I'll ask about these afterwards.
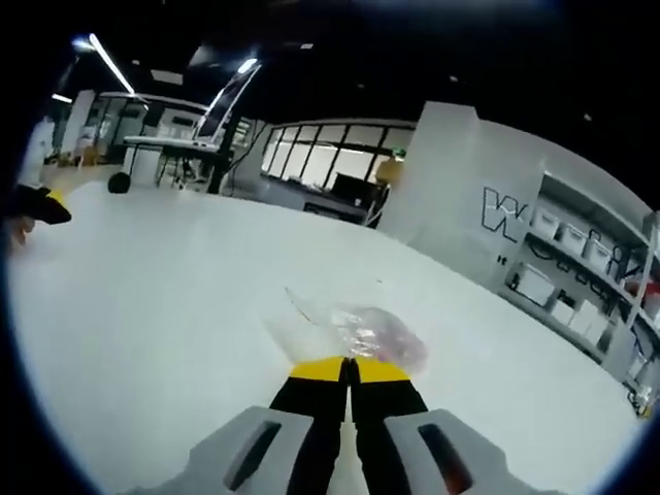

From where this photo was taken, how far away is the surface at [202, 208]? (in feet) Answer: Around 1.3 feet.
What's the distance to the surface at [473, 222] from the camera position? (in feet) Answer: Around 7.2 feet.
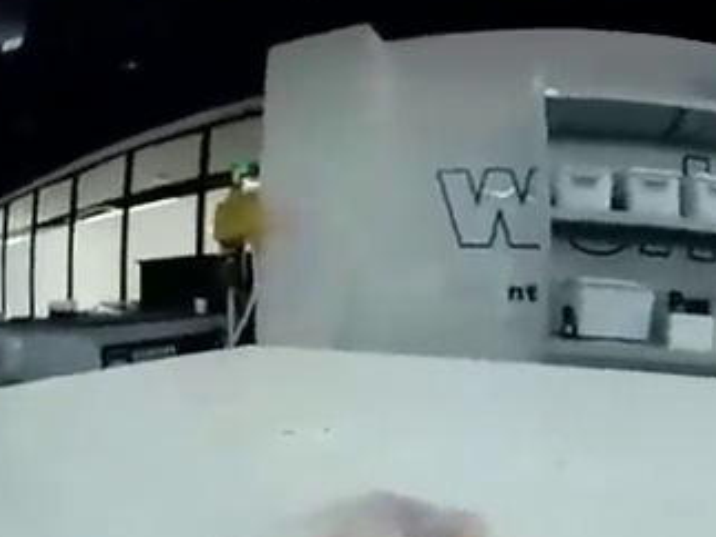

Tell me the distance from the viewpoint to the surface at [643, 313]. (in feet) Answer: Around 6.3 feet.
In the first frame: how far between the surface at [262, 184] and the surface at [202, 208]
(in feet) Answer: Around 7.5 feet.
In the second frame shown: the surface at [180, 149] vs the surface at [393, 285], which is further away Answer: The surface at [180, 149].
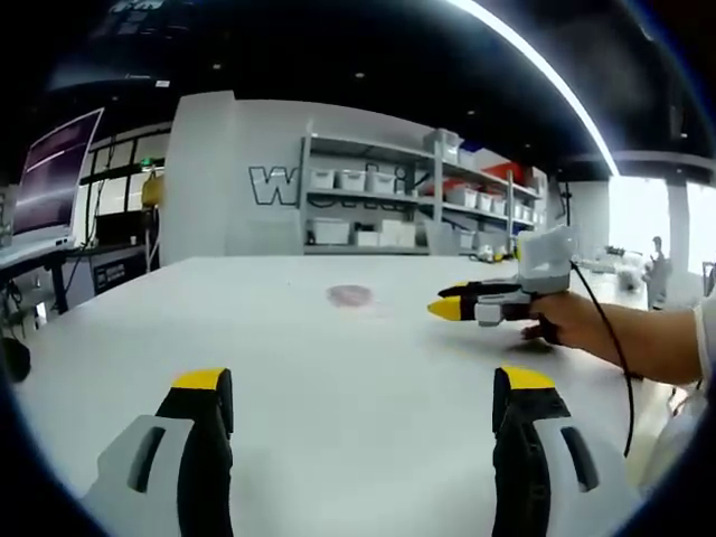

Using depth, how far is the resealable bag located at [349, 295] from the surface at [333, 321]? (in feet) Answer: Around 0.4 feet.
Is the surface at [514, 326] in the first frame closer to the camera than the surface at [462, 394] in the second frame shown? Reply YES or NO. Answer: YES.
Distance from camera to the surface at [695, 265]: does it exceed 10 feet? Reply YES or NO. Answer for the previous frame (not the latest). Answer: NO.
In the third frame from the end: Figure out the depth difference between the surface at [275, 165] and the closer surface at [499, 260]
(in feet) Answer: Around 11.1 feet.
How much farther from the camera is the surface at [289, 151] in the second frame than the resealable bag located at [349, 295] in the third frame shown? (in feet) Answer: 8.1 feet.
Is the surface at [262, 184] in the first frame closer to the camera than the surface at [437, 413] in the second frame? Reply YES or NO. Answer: NO.
